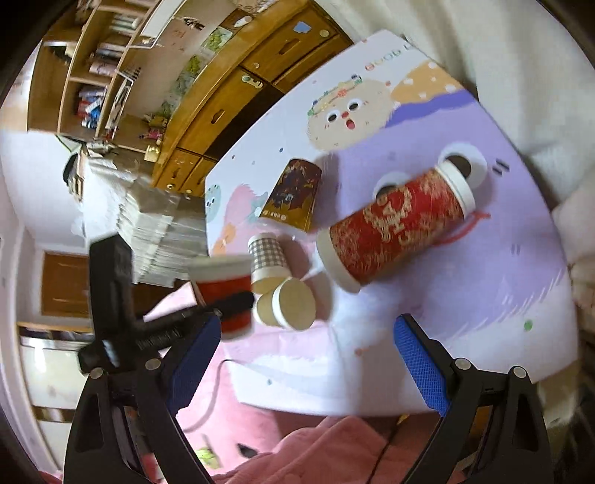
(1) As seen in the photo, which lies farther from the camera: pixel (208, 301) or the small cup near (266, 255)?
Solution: The small cup near (266, 255).
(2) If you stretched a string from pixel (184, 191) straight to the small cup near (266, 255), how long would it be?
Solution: 112.3 cm.
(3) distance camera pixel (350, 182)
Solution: 32.7 cm.
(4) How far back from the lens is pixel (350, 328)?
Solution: 30.7 cm.
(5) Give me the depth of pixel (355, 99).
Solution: 32.9 cm.
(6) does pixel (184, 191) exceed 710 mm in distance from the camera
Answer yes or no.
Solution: Yes.
